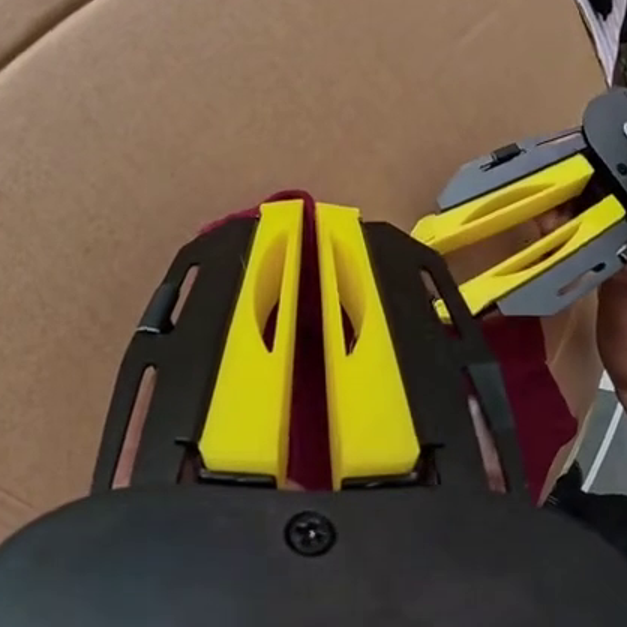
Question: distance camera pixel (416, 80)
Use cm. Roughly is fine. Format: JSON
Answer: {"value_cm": 26}

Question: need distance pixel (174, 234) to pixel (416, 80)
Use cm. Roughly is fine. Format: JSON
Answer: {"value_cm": 20}

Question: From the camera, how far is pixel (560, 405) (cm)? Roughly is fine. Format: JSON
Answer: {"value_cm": 50}

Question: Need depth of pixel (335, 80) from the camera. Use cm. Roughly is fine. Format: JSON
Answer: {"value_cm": 23}

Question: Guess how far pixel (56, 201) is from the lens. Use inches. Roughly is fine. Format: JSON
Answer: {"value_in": 6}

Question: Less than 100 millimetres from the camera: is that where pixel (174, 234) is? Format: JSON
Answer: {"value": false}

